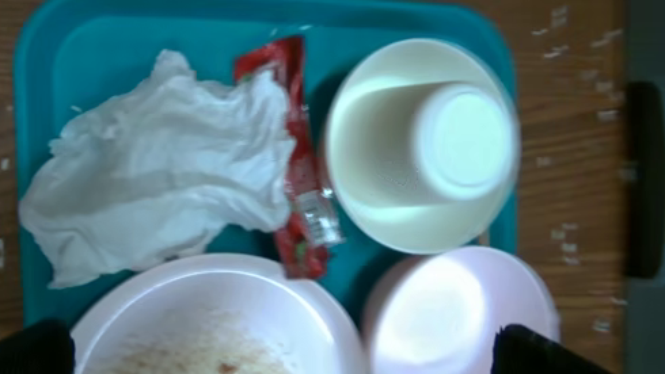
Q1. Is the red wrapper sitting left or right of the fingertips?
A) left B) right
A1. B)

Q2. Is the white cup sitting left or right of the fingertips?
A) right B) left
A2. A)

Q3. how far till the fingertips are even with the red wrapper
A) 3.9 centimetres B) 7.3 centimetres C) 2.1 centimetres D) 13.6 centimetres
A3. D)

